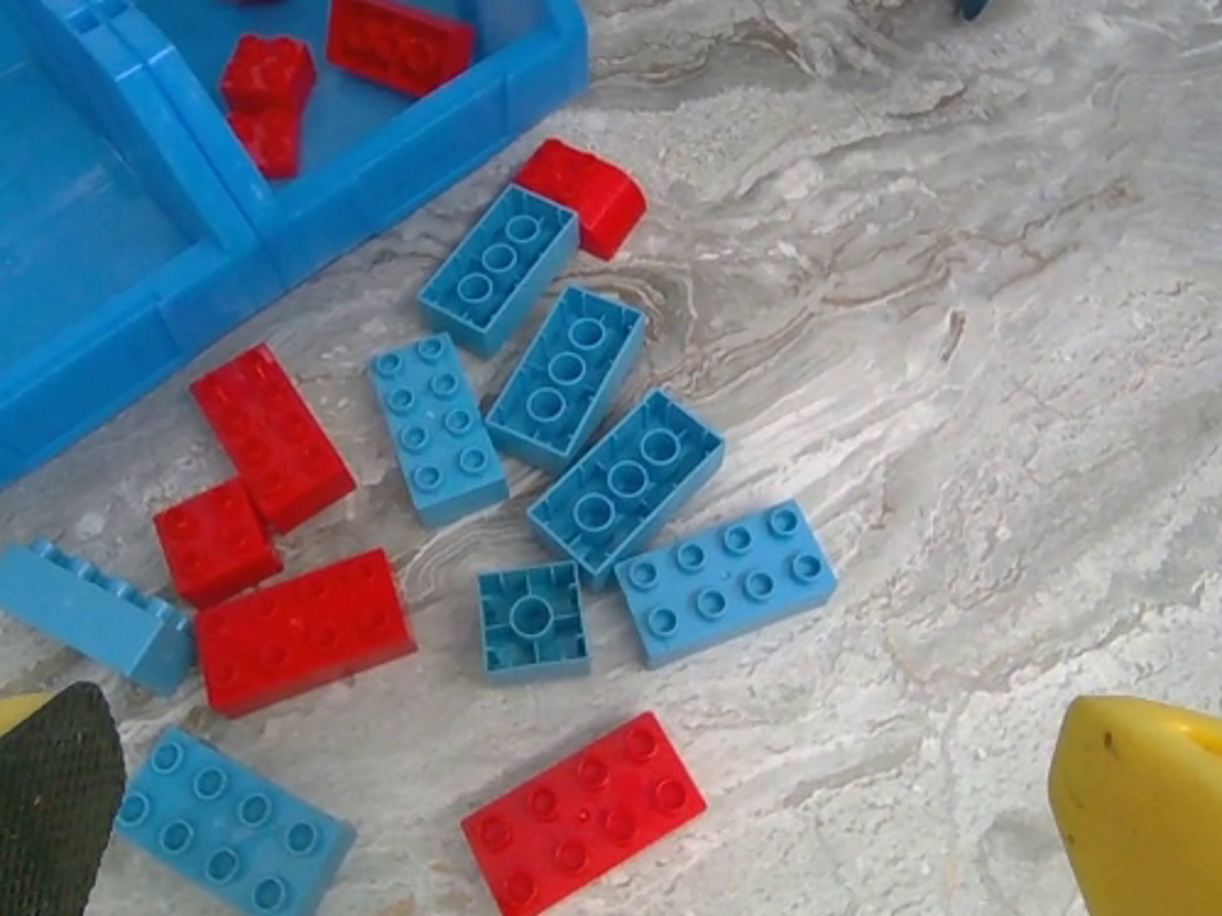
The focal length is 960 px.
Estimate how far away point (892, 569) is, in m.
0.318
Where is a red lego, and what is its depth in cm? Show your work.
Pixel: (579, 816)
Edge pixels: (486, 875), (682, 759)
Apparent size = sqrt((682 - 486)^2 + (875 - 759)^2) = 228 px
Actual size: about 6.3 cm
Depth = focal length * actual size / apparent size = 960 * 6.3 / 228 = 26.5 cm
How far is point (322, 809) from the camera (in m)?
0.292
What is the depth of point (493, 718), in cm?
30.2
